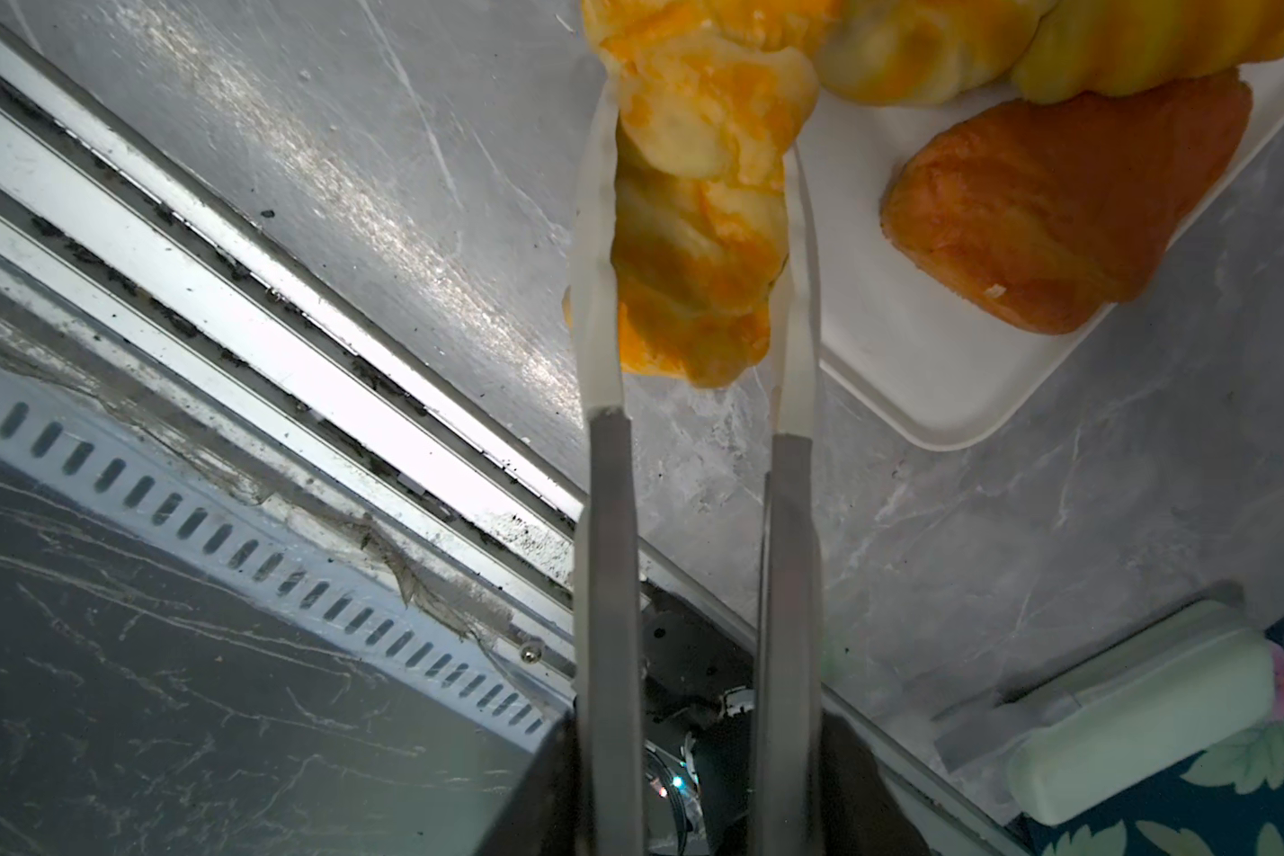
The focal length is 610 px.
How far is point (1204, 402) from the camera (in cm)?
32.5
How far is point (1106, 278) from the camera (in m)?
0.233
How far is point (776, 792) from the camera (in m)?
0.076
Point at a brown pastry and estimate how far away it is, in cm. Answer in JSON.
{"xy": [1036, 209], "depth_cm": 22.4}
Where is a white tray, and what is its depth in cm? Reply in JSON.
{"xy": [934, 362], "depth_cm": 28.4}
